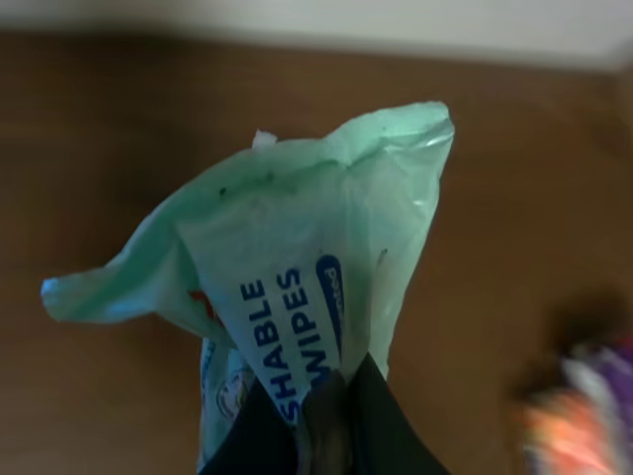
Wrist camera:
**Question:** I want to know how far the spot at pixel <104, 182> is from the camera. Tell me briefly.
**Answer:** About 8.5 inches.

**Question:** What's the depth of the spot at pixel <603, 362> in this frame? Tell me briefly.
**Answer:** 12.0 inches.

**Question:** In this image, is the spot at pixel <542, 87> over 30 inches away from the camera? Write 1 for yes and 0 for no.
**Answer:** 0

